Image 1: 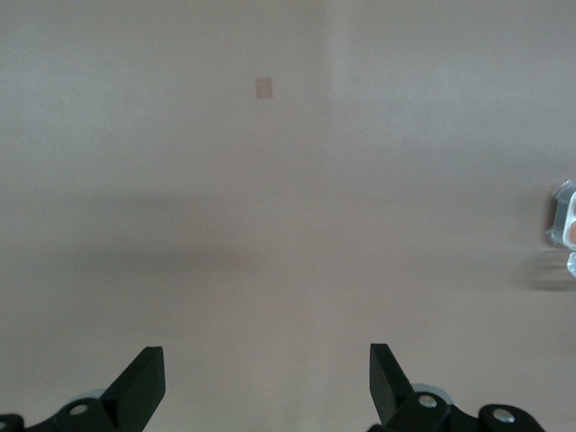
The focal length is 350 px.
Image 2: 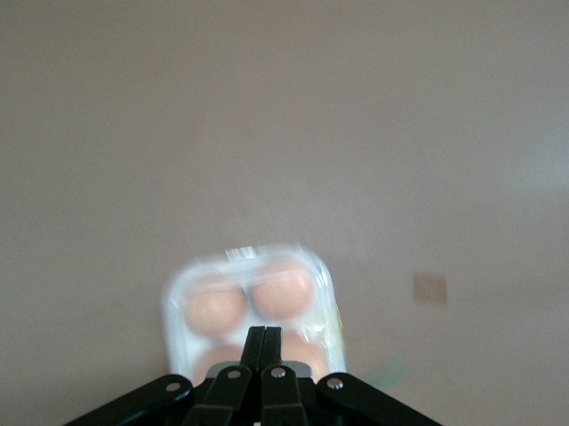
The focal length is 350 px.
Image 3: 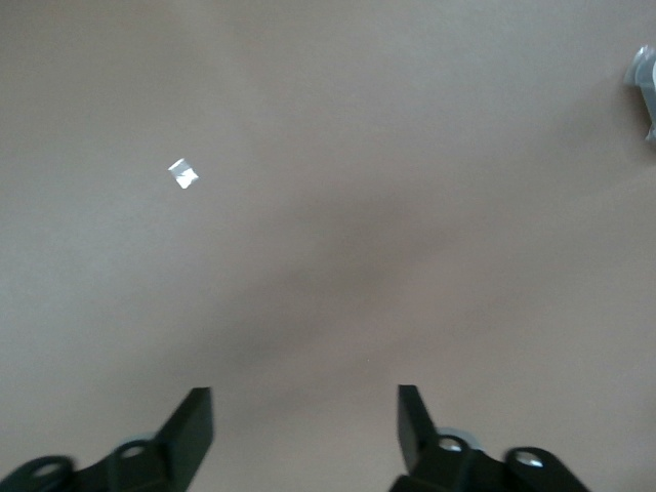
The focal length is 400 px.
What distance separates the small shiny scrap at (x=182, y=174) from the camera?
About 47.0cm.
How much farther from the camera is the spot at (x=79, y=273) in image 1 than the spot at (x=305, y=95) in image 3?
14.1cm.
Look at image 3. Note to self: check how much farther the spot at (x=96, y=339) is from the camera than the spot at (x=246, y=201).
About 8.7cm.
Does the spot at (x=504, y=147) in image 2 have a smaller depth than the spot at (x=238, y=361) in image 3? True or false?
True.
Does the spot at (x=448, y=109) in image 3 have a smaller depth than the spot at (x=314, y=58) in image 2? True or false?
False.
